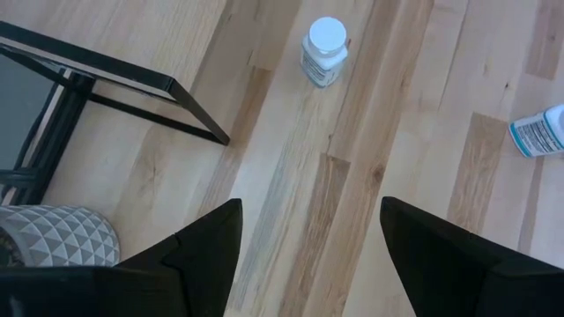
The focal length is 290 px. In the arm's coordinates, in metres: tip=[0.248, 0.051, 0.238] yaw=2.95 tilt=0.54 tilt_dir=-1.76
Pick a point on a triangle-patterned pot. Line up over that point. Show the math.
Triangle-patterned pot: at (53, 233)
Going straight down, the gripper lands at: (295, 215)
Offset right in the image: about -0.225 m
Offset up in the image: about -0.016 m
Image right, in the arm's axes = (cos(yaw), sin(yaw)) = (cos(2.95), sin(2.95)) = (-0.982, 0.190)
Image up, in the arm's axes = (-sin(yaw), cos(yaw)) = (-0.190, -0.982)
Move = offset right * image right + offset up * image up = -0.225 * (-0.982, 0.190) + (-0.016) * (-0.190, -0.982) = (0.224, -0.027) m
Goal = tip + move = (0.248, 0.051) + (0.224, -0.027) = (0.472, 0.024) m
Length of the move = sqrt(0.224^2 + (-0.027)^2) = 0.226 m
Lined up to begin with (within 0.02 m)? 0.226 >= 0.02, so no
